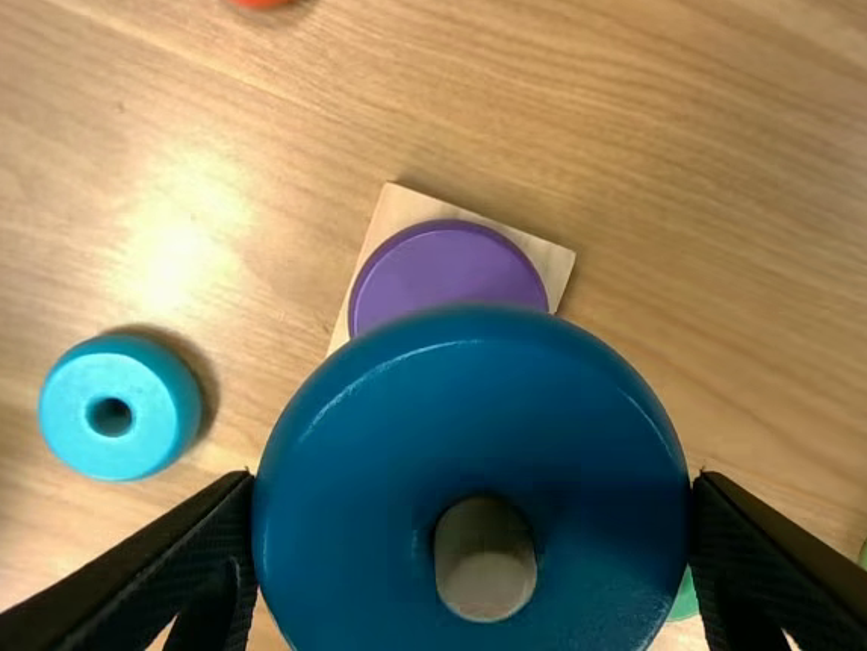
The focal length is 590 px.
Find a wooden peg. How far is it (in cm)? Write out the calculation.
Location: (484, 577)
Edge pixels: (435, 562), (535, 556)
Size in the image = √((535 - 435)² + (562 - 556)²) = 100 px
Real size ≈ 1.3 cm
Depth = focal length · real size / size in the image = 590 · 1.3 / 100 = 7.7 cm
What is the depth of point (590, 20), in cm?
24.2
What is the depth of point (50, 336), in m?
0.25
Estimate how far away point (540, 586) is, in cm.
8.4
